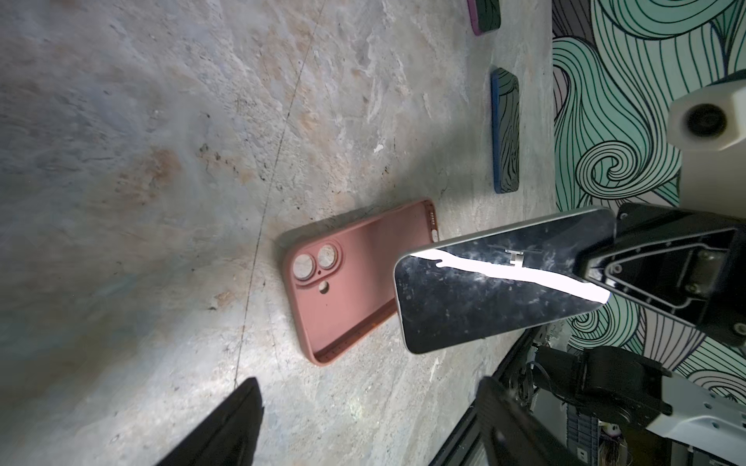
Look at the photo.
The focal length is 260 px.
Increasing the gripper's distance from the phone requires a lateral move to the left.
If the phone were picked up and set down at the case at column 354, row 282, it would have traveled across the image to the left.
